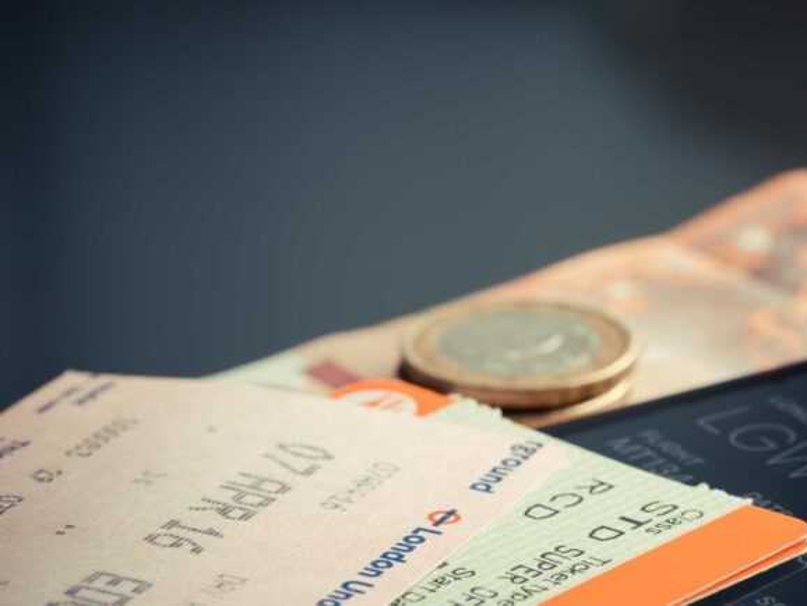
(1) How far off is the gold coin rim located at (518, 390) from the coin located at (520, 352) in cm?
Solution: 1.1 cm
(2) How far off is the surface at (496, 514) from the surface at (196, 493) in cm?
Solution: 2.6 cm
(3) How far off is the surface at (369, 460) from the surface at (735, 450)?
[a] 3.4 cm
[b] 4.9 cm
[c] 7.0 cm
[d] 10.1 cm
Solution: [a] 3.4 cm
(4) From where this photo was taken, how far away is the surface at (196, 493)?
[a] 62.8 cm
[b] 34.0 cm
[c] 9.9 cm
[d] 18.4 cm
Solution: [d] 18.4 cm
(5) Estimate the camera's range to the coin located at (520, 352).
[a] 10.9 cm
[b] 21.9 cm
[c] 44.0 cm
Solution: [b] 21.9 cm
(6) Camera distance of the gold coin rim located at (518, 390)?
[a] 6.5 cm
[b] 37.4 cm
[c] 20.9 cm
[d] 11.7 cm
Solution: [c] 20.9 cm
